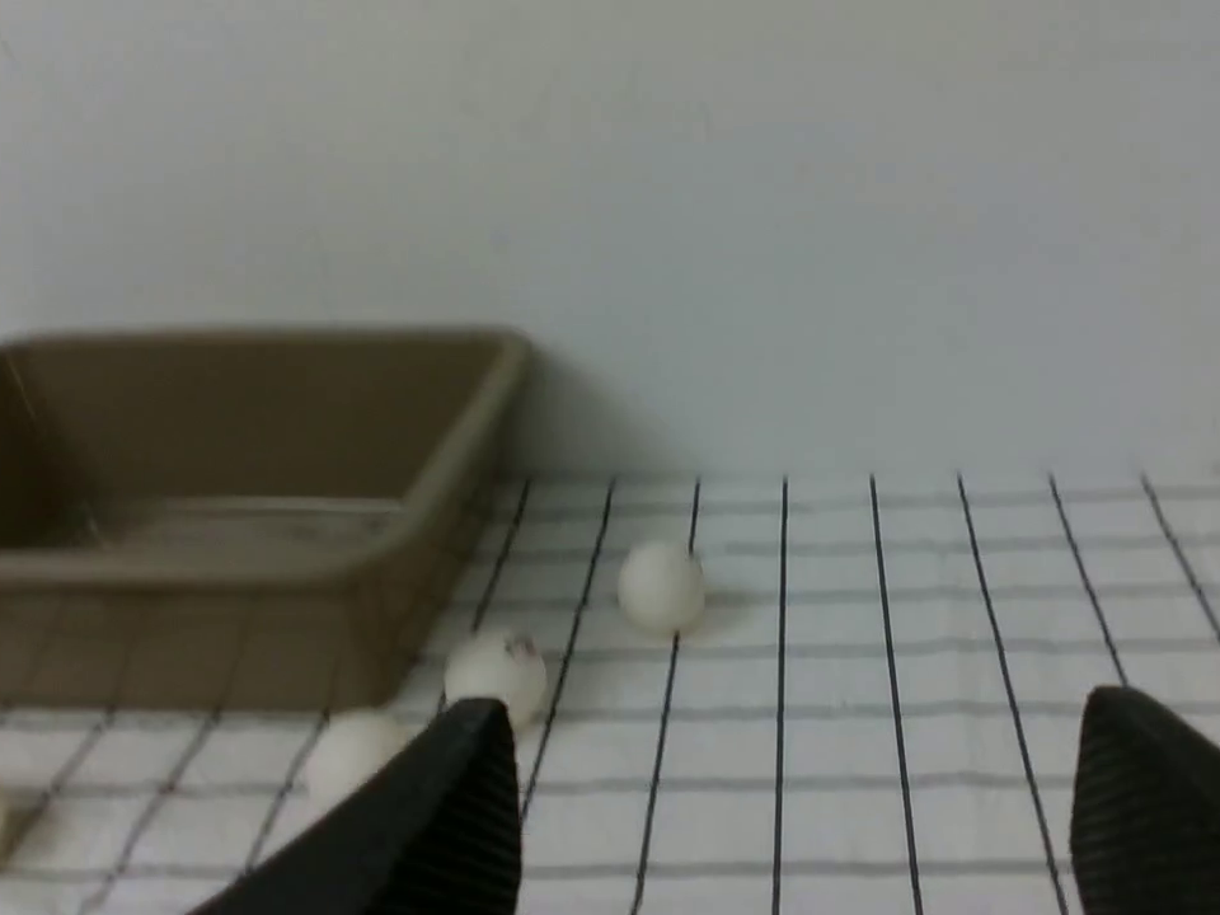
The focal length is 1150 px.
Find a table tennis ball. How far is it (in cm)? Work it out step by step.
Position in the image: (662, 576)
Edge pixels: (661, 542), (661, 633)
Size in pixels = 633 - 542 = 91 px
True size ≈ 4.1 cm
Depth = focal length · true size / size in pixels = 1150 · 4.1 / 91 = 51.8 cm
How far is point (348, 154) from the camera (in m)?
0.572
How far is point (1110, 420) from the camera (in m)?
0.610
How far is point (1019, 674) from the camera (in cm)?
48.7
